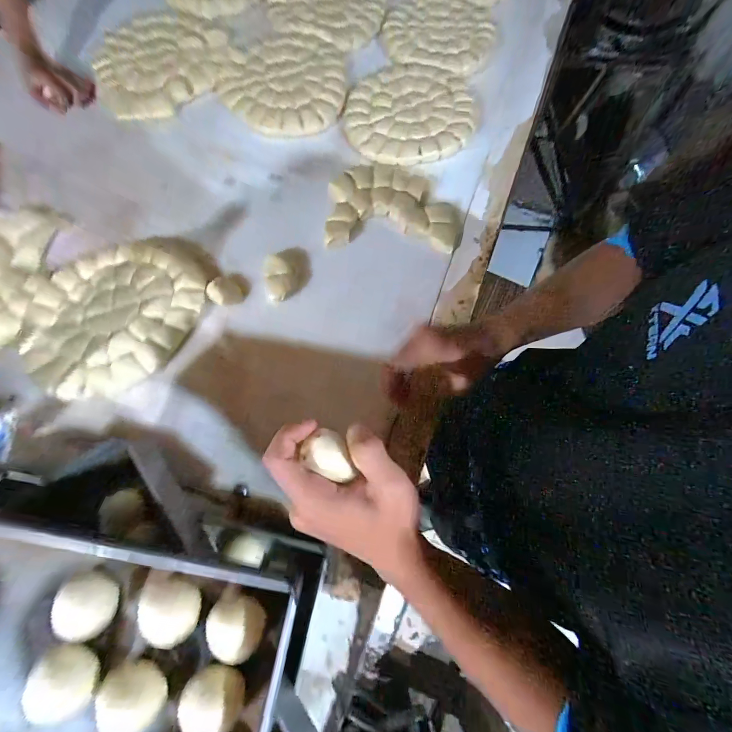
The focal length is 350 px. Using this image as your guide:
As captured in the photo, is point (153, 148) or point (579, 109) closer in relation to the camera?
point (153, 148)

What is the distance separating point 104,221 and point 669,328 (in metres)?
0.941

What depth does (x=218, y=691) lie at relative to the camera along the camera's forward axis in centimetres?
30.4

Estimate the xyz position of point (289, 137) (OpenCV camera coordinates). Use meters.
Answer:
(-0.155, -0.467, 0.699)

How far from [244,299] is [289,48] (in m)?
0.602

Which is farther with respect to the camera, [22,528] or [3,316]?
[3,316]

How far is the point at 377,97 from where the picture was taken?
723 mm

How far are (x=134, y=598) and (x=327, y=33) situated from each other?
1084 mm

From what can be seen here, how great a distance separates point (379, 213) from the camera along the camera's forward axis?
62.9cm

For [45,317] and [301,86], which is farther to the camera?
[301,86]

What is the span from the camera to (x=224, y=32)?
0.738m

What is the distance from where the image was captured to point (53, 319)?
54.6cm

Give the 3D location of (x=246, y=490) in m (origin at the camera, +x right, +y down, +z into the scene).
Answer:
(-0.170, 0.178, 0.503)

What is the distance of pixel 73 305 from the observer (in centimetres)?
55.3

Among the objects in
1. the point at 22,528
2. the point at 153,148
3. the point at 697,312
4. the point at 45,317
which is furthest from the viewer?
the point at 153,148

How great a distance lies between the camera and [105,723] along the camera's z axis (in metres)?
0.285

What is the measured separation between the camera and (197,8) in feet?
2.825

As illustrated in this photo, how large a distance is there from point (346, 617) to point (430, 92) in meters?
0.961

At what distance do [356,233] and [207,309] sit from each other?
292mm

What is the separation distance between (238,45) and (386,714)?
1789 millimetres

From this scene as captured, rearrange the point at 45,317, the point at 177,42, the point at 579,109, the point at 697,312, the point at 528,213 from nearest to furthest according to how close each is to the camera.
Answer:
the point at 697,312, the point at 45,317, the point at 177,42, the point at 579,109, the point at 528,213

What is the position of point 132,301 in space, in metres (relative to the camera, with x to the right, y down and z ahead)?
(-0.368, -0.104, 0.552)

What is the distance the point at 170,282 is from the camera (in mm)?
571
